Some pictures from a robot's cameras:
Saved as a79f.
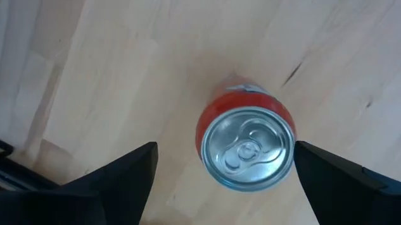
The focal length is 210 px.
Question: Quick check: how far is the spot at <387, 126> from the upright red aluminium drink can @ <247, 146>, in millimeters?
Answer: Approximately 209mm

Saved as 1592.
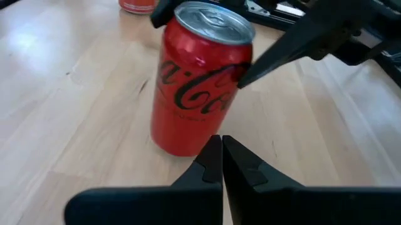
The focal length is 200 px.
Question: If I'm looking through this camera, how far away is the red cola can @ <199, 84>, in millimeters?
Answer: Approximately 125mm

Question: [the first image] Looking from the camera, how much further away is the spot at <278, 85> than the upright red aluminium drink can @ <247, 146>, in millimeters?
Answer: Approximately 106mm

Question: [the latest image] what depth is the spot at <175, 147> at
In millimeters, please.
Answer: Approximately 175mm

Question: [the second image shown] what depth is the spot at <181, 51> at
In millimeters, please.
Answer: Approximately 118mm

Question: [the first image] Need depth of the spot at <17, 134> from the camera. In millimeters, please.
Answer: Approximately 268mm

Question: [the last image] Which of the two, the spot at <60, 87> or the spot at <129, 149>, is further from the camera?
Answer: The spot at <60, 87>

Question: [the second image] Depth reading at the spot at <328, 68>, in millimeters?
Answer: Approximately 394mm

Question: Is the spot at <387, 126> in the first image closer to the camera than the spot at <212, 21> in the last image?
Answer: No

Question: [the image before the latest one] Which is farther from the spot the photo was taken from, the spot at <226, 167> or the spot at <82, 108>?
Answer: The spot at <82, 108>

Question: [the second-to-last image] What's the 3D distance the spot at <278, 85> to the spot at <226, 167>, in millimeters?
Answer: Approximately 138mm

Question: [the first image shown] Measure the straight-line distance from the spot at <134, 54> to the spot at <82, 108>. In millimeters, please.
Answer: Approximately 95mm

